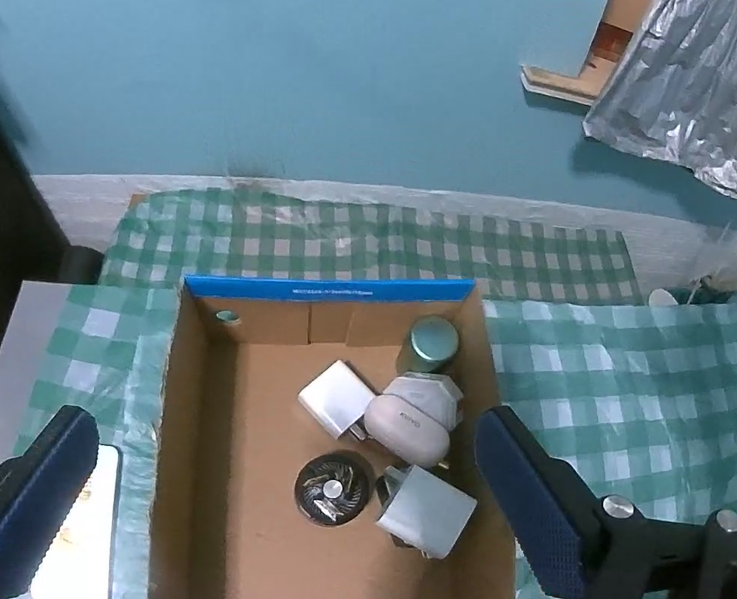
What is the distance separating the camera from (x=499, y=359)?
445 mm

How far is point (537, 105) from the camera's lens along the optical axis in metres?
0.732

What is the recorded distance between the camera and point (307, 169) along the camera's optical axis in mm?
876

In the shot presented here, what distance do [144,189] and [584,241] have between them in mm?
988

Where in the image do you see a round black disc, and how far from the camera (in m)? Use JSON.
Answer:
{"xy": [334, 487], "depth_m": 0.337}

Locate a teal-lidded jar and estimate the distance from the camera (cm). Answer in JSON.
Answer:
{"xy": [434, 344], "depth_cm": 37.2}

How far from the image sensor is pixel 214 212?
88.4cm

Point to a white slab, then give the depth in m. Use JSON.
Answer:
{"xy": [84, 544], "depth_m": 0.296}

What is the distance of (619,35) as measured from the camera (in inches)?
26.32

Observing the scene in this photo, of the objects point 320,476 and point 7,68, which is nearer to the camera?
point 320,476

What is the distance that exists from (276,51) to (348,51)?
0.369 ft

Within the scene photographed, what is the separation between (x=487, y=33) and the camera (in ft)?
2.012

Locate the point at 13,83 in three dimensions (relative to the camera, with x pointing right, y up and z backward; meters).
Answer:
(-0.649, 0.408, -0.605)

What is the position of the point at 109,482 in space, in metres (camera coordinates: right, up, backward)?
(-0.213, -0.162, -0.328)

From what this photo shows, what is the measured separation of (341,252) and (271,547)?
62.8 centimetres

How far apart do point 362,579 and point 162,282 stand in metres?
0.669

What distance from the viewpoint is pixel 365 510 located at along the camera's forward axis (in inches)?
14.09

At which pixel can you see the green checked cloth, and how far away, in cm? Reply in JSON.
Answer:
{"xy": [626, 408], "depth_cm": 43.7}

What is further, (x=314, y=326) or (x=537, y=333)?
(x=537, y=333)

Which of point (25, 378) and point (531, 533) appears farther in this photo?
point (25, 378)

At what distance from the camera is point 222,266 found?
84.9 cm

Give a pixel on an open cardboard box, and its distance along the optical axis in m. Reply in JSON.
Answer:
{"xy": [212, 559], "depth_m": 0.316}
